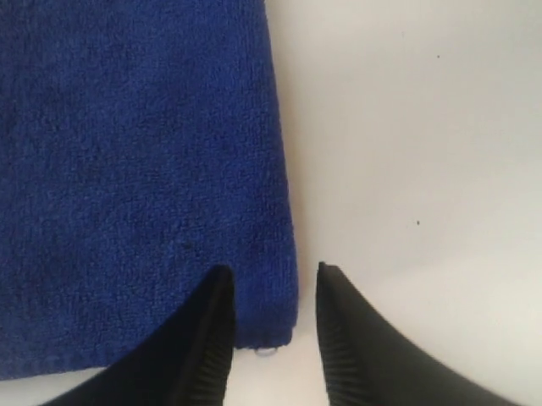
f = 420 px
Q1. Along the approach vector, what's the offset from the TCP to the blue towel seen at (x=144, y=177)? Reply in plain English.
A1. The along-axis distance from the fingertips to the blue towel works out to 3.8 cm.

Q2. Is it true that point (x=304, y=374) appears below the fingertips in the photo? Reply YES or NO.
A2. YES.

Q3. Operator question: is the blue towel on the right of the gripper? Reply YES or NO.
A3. NO

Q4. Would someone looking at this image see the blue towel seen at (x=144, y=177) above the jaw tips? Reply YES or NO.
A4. YES.

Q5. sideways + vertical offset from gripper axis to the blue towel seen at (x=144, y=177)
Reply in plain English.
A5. Aligning the claw with the blue towel seen at (x=144, y=177) in the gripper frame takes 4.6 cm to the left and 2.2 cm up.

